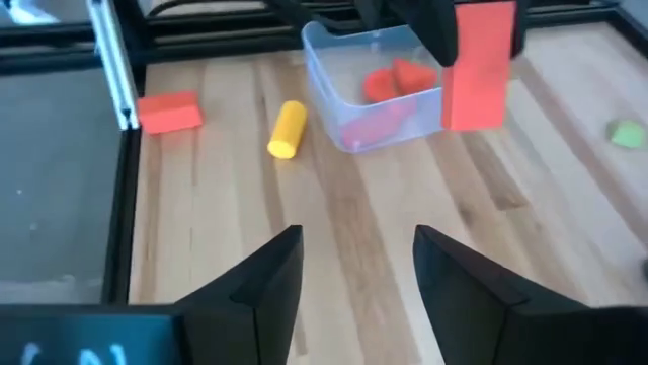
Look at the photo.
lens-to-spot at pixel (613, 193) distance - 14.4 in
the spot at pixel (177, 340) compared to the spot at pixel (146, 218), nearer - the spot at pixel (177, 340)
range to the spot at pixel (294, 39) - 17.6 in
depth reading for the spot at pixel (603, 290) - 12.1 in
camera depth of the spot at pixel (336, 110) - 12.2 in
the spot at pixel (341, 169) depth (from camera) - 14.1 in
